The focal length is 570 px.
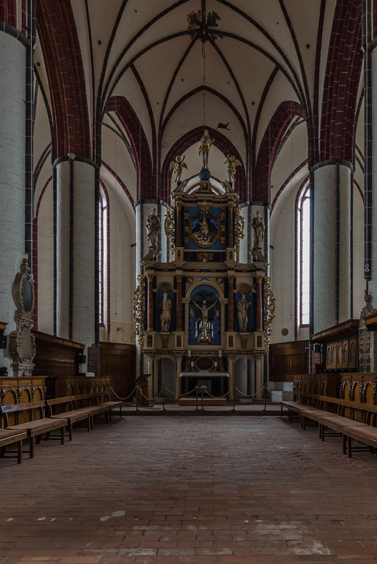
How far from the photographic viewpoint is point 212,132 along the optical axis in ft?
87.5

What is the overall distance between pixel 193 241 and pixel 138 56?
23.4ft

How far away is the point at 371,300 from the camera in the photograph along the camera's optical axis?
1147 cm

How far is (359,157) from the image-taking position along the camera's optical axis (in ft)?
87.8

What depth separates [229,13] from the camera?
68.9 ft

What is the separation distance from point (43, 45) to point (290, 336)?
60.5ft

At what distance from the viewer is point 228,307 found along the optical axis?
19884 mm

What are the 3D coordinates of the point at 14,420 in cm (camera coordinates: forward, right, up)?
(809, -248, -197)

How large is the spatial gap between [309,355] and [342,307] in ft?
6.03

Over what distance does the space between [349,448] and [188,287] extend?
13480 mm

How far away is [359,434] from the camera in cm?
599

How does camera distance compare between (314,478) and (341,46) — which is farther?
(341,46)

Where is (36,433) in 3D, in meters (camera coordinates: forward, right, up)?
(6.97, -1.87, -1.86)

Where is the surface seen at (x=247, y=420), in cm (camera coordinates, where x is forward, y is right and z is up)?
(1260, 133, -310)

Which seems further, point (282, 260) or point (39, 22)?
point (282, 260)

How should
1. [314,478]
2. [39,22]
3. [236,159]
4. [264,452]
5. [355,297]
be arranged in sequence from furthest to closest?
1. [355,297]
2. [236,159]
3. [39,22]
4. [264,452]
5. [314,478]

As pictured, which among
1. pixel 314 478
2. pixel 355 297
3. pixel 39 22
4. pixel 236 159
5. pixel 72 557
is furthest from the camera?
pixel 355 297

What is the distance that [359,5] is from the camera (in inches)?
634

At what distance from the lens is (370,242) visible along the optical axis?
1189 cm

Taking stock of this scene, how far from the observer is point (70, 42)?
17552 millimetres

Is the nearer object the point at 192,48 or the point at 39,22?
the point at 39,22

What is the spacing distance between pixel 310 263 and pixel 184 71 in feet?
36.3

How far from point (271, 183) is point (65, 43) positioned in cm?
1454
